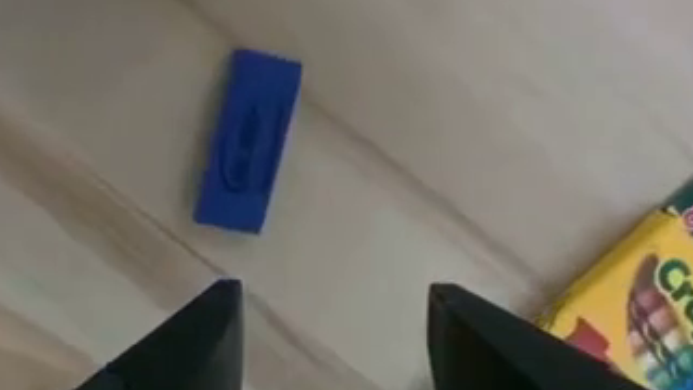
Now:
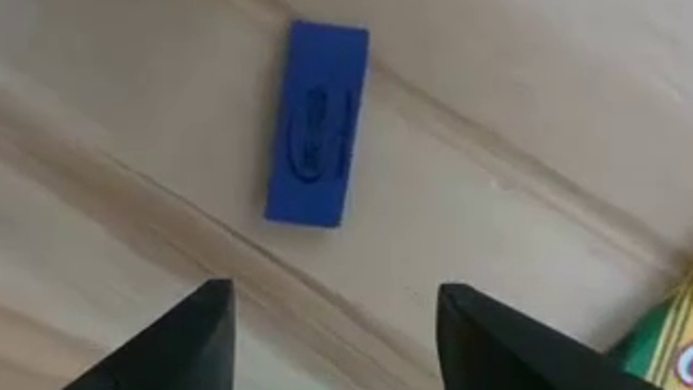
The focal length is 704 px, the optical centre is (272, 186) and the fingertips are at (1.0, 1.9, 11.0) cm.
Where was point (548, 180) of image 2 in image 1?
[441, 209]
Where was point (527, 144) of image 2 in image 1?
[427, 176]
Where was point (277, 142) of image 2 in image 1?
[211, 153]
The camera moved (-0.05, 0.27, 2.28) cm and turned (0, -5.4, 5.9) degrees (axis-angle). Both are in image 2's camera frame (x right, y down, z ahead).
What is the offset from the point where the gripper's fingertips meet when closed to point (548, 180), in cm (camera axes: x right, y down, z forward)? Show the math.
In image 1: (441, 209)
Lens distortion: small
Without the rotation = (441, 209) rotated by (0, 5.4, -5.9) degrees = (514, 188)
Parallax in x = 514 − 548 = -34 px
Pixels from centre = 514 − 272 = 242 px
Depth = (focal length × move right − pixels from centre × move ahead) / parallax = (704 × (-0.05) − 242 × 2.28) / (-34) = (-35.2 − 551.76) / (-34) = -586.96 / (-34) = 17.3 cm
Right of the camera = (x − centre x) × depth / focal length = (548 − 272) × 17.3 / 704 = 6.8 cm
Down from the camera = (y − centre y) × depth / focal length = (180 − 186) × 17.3 / 704 = -0.1 cm
Offset = (right, down, depth) − fingertips = (6.8, -0.1, 17.3) − (1.0, 1.9, 11.0) = (5.8, -2.0, 6.3) cm
If I closed now, would that point be between the fingertips? no
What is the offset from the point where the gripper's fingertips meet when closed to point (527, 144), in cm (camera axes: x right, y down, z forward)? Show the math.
In image 1: (427, 176)
Lens distortion: small
Without the rotation = (427, 176) rotated by (0, 5.4, -5.9) degrees = (496, 156)
Parallax in x = 496 − 527 = -31 px
Pixels from centre = 496 − 272 = 224 px
Depth = (focal length × move right − pixels from centre × move ahead) / parallax = (704 × (-0.05) − 224 × 2.28) / (-31) = (-35.2 − 510.72) / (-31) = -545.92 / (-31) = 17.6 cm
Right of the camera = (x − centre x) × depth / focal length = (527 − 272) × 17.6 / 704 = 6.4 cm
Down from the camera = (y − centre y) × depth / focal length = (144 − 186) × 17.6 / 704 = -1.1 cm
Offset = (right, down, depth) − fingertips = (6.4, -1.1, 17.6) − (1.0, 1.9, 11.0) = (5.4, -3.0, 6.6) cm
If I closed now, would that point be between the fingertips? no
